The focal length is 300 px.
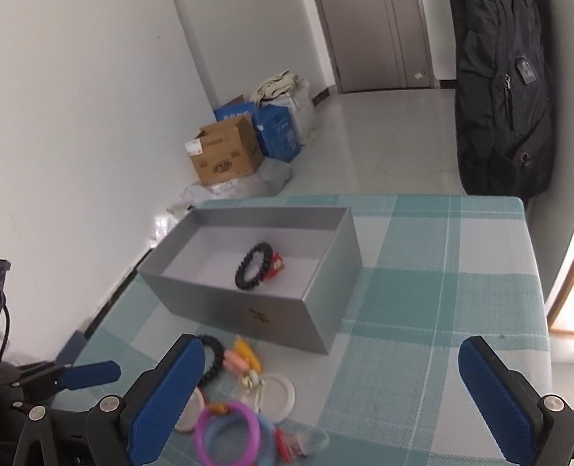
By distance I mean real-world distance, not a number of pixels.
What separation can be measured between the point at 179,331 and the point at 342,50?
2573 mm

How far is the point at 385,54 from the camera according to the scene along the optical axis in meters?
2.05

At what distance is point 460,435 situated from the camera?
0.407 feet

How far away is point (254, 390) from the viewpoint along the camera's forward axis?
196 mm

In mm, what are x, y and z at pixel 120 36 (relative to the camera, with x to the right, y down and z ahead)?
(-694, -777, 888)

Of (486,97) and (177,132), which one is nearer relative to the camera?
(486,97)

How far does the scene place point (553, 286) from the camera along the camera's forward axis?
1.021ft

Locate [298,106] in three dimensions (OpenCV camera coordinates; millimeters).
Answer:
(45, -673, 1524)

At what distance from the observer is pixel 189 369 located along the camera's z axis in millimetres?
93

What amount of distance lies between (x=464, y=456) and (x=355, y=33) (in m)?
2.64

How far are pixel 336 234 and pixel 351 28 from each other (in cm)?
250.4

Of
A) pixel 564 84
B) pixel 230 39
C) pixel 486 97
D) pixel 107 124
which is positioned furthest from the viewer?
pixel 230 39

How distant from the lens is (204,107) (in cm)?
133.9

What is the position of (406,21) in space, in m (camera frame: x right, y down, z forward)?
(0.829, -1.637, 1.776)

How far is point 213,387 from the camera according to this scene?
20.9 centimetres

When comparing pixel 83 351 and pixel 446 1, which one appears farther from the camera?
pixel 446 1

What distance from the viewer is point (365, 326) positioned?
21.2 centimetres

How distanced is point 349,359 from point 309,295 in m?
0.06

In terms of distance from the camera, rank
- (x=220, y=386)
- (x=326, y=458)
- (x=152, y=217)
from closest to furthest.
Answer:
(x=326, y=458)
(x=220, y=386)
(x=152, y=217)

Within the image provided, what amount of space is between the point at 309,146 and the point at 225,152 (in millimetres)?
605

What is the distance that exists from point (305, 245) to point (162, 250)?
143 mm

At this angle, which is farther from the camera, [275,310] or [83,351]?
[83,351]

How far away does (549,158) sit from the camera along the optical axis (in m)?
0.33
